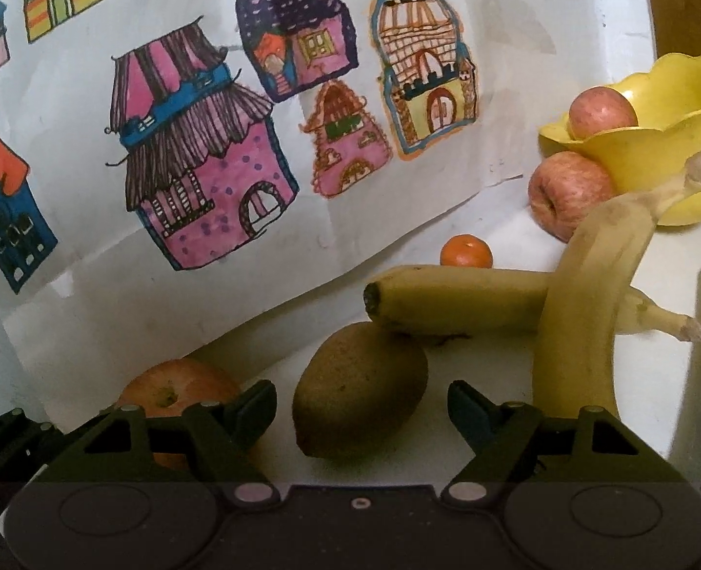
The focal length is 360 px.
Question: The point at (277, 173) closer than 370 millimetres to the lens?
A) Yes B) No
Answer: A)

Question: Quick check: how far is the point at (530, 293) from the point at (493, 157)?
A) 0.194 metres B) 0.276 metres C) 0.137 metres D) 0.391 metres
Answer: C)

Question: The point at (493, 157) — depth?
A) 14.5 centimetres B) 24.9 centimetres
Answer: B)

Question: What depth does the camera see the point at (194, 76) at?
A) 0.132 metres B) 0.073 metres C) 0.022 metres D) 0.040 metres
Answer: A)

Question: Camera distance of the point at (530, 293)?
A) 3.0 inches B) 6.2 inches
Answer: B)

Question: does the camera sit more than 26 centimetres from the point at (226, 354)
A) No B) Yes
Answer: A)

